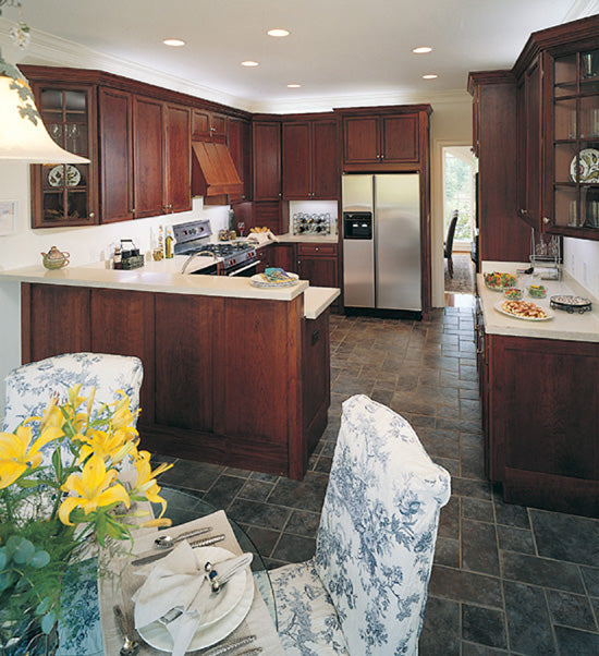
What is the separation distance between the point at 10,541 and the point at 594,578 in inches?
90.3

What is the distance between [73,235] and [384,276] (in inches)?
147

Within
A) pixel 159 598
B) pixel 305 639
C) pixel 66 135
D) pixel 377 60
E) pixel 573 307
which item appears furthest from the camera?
pixel 377 60

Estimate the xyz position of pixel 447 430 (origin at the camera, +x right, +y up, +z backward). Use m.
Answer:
(1.00, -0.70, -3.71)

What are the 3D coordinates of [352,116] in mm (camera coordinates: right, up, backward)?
(636, 2550, -6598)

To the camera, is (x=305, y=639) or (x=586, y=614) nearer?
(x=305, y=639)

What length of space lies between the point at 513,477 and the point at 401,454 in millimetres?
1763

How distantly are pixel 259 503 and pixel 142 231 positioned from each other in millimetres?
3206

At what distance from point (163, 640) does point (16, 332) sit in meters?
3.30

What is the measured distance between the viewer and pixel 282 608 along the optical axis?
1.50 meters

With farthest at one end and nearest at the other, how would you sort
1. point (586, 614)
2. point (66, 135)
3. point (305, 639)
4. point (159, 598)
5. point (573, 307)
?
point (66, 135) → point (573, 307) → point (586, 614) → point (305, 639) → point (159, 598)

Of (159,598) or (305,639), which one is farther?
(305,639)

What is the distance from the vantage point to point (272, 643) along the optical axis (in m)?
1.14

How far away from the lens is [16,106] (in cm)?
138

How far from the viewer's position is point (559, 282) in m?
4.05

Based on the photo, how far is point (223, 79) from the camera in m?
5.68

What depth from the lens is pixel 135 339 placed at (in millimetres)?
3369

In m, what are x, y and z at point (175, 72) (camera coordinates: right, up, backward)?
(-1.20, 2.48, -5.32)

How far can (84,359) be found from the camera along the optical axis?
82.2 inches

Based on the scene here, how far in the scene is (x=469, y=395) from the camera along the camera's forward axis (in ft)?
14.2

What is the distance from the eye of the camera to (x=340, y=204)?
22.4 feet

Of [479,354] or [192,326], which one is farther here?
[479,354]

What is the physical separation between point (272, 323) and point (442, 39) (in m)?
2.82
